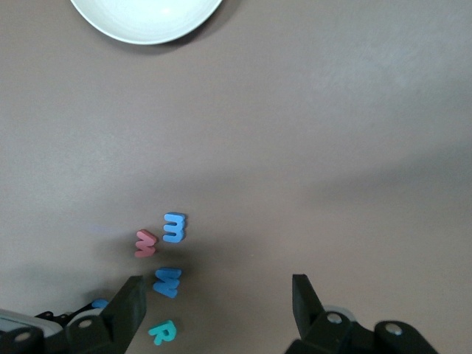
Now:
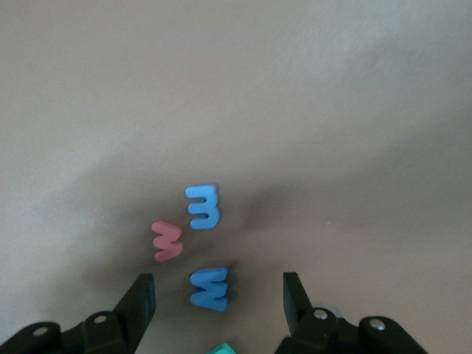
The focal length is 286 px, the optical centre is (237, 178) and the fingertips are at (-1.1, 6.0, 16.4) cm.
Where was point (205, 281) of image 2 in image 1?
[165, 276]
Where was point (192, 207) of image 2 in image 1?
[166, 227]
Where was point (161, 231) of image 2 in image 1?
[142, 237]
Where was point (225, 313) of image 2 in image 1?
[174, 299]
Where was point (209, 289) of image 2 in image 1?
[166, 282]
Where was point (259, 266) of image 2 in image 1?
[203, 272]
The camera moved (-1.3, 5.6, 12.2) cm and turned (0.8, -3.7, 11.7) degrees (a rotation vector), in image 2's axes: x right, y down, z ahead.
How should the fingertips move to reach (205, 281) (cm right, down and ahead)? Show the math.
In image 1: (165, 276)
Lens distortion: small
With the camera's turn undone = (165, 276) rotated by (-0.8, 3.7, -11.7) degrees = (205, 290)
Shift in y = 290 - 281 = 9 px, too small to triangulate
Depth ≈ 24.8 cm
Right of the camera = (x - centre x) × depth / focal length = (205 - 237) × 24.8 / 286 = -2.8 cm
Down from the camera = (y - centre y) × depth / focal length = (281 - 178) × 24.8 / 286 = 8.9 cm
Offset = (right, down, depth) - fingertips = (-2.8, 8.9, 24.8) - (-1.1, 6.0, 16.4) = (-1.7, 2.9, 8.4) cm
Would closing now pinch that exact spot? no
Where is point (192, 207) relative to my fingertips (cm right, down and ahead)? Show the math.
In image 1: (166, 227)
Lens distortion: small
With the camera's turn undone = (166, 227) rotated by (-0.8, 3.7, -11.7) degrees = (197, 242)
Shift in y = 242 - 207 = 35 px
Pixels from centre = 242 - 178 = 64 px
Depth = (focal length × move down - pixels from centre × move ahead) / shift = (286 × 5.6 - 64 × 12.2) / 35 = (1601.6 - 780.8) / 35 = 820.8 / 35 = 23.5 cm
Right of the camera = (x - centre x) × depth / focal length = (192 - 237) × 23.5 / 286 = -3.7 cm
Down from the camera = (y - centre y) × depth / focal length = (207 - 178) × 23.5 / 286 = 2.4 cm
Offset = (right, down, depth) - fingertips = (-3.7, 2.4, 23.5) - (-1.1, 6.0, 16.4) = (-2.6, -3.6, 7.1) cm
Would closing now pinch that exact spot? no
